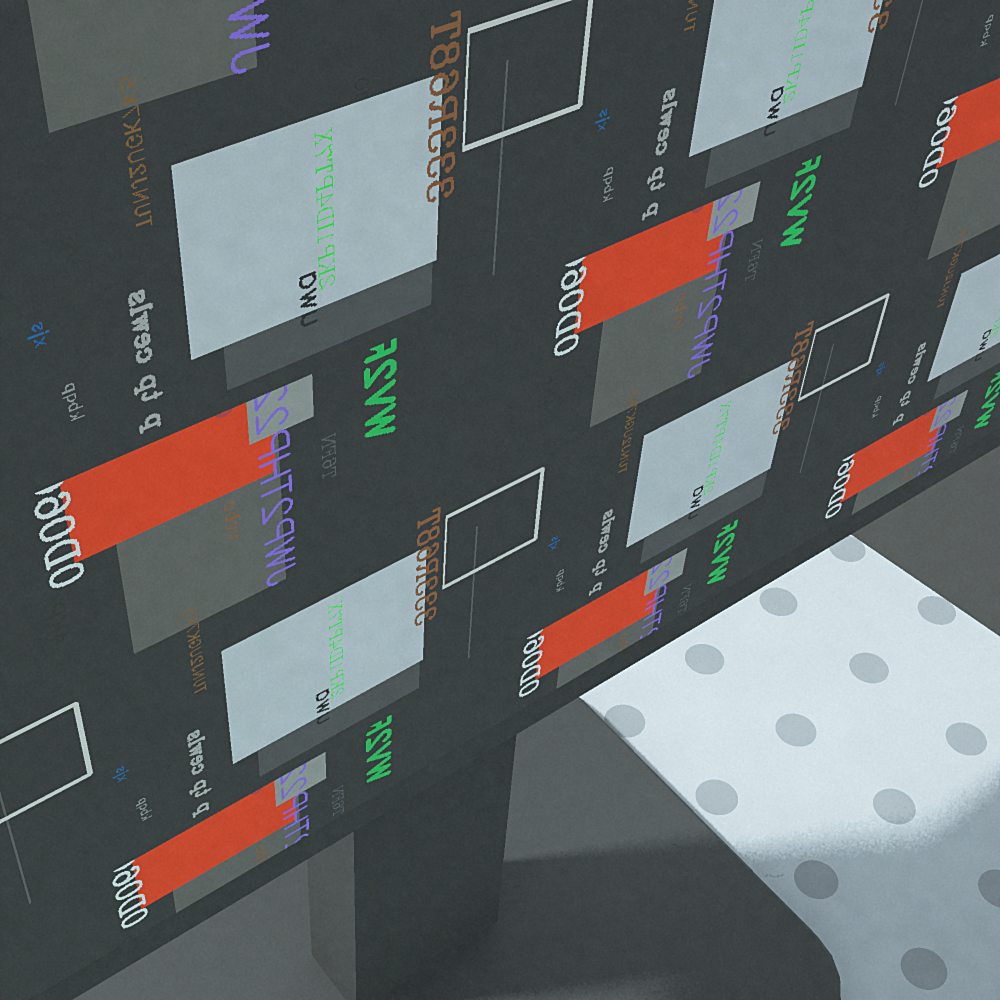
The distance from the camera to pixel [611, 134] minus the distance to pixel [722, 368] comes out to -7.7 centimetres.
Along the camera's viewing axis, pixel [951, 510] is 164.0 centimetres out.
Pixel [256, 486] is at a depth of 30.0 centimetres.
